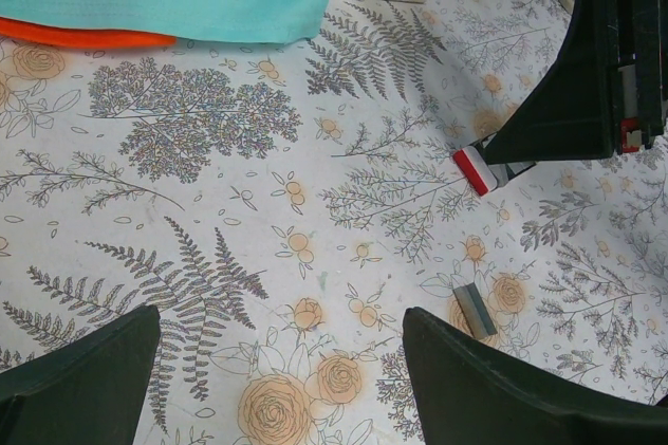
Q1. For alignment with the floral cloth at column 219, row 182, what lateral step should the arm take (mm)? Format: JSON Positive means right.
A1. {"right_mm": -39}

Q2. From the fingertips, how far forward (along the gripper axis) is the floral cloth (mm)? Format: JSON
A2. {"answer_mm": 126}

